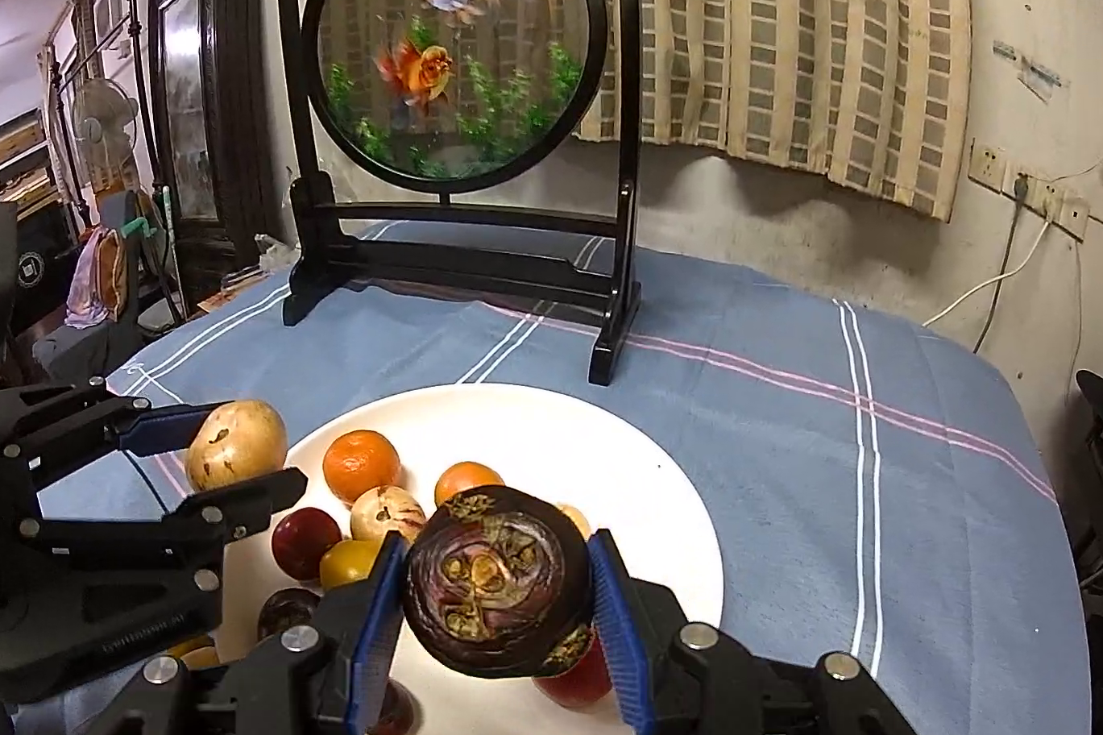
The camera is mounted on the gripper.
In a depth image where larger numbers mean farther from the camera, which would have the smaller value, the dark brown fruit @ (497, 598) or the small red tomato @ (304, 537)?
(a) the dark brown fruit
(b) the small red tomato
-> (a)
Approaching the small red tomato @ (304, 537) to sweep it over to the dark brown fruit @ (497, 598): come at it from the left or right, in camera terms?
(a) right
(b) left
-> (b)
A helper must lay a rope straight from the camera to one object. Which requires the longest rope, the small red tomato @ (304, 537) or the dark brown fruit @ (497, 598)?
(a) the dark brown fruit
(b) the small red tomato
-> (b)
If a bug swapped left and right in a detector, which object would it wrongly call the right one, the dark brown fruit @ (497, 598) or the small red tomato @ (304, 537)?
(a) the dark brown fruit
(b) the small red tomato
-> (b)
